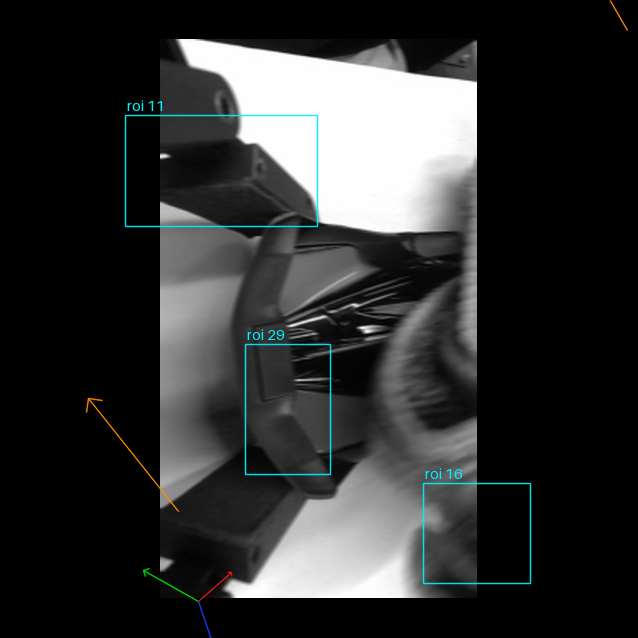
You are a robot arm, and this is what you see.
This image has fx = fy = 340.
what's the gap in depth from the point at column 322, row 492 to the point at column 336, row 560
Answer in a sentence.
The depth offset of the point at column 336, row 560 relative to the point at column 322, row 492 is 41 millimetres.
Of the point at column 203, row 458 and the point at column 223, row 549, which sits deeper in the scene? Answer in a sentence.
Depth comparison of the point at column 203, row 458 and the point at column 223, row 549: the farther is the point at column 203, row 458.
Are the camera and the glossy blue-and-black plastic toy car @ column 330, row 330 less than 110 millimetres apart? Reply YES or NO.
YES.
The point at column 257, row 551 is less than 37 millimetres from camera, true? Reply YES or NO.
NO.
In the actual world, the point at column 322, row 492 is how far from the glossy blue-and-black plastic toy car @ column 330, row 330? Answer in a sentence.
The segment joining the point at column 322, row 492 and the glossy blue-and-black plastic toy car @ column 330, row 330 has a length of 37 millimetres.
